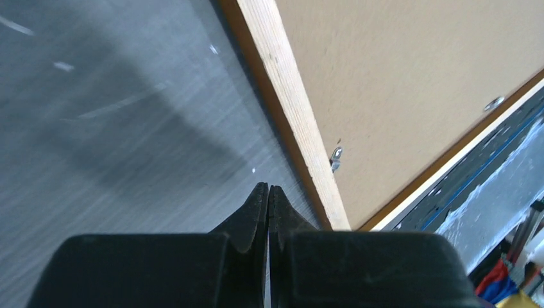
So how far is pixel (413, 217) from pixel (87, 63), in inches? Leave out the unit.
=> 14
From this vantage point, how far off is pixel (497, 193), in inches? Leave out the unit.
=> 19
Of the two, pixel (353, 163) and pixel (308, 90), which is closest to the camera?
=> pixel (308, 90)
How far is it from pixel (308, 90) over to pixel (497, 193), in inches? Leave out the unit.
=> 20
Please report the distance between the lens and pixel (374, 49). In inches, please. Leave out the unit.
=> 6
Judging from the image, how far is pixel (28, 120) from pixel (353, 163), in inches? Leave out the unit.
=> 7
What's the depth of pixel (413, 217) in this frame, in inches? Leave out the unit.
=> 13
What distance is pixel (28, 120) from the camera at, in inches? Leave out the unit.
=> 4
